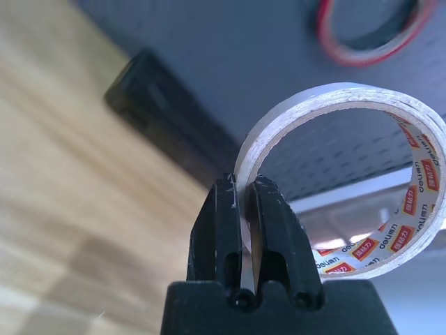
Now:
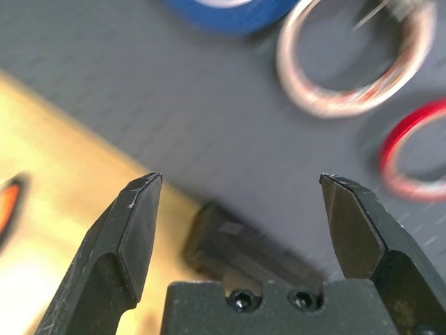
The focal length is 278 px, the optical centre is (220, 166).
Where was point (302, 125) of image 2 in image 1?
out of view
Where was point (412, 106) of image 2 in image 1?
out of view
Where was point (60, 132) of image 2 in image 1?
out of view
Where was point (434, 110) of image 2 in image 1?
out of view
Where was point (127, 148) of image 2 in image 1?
out of view
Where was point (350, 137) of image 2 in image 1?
out of view
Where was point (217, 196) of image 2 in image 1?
[150, 52]
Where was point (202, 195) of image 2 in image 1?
[134, 48]
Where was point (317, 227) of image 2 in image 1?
[246, 101]
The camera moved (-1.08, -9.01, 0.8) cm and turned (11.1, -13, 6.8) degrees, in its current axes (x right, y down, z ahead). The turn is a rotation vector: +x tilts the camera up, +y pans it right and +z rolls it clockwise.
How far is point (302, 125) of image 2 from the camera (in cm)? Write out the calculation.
In image 1: out of view, so can't triangulate
Estimated depth ~ 24.1 cm
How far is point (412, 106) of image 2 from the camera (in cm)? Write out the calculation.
In image 1: out of view, so can't triangulate
Estimated depth ~ 21.3 cm
